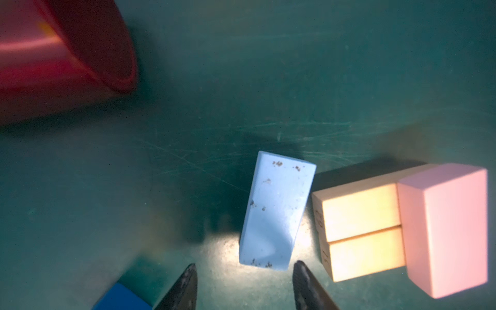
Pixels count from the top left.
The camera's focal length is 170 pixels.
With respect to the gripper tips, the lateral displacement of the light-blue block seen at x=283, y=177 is 2.0 centimeters to the right.
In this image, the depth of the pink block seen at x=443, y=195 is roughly 8.0 centimeters.
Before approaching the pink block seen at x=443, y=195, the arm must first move 9.3 centimeters to the right and 4.2 centimeters up.
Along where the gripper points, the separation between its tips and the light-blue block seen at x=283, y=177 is 1.5 centimeters.
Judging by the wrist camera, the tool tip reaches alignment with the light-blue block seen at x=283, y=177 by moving up.
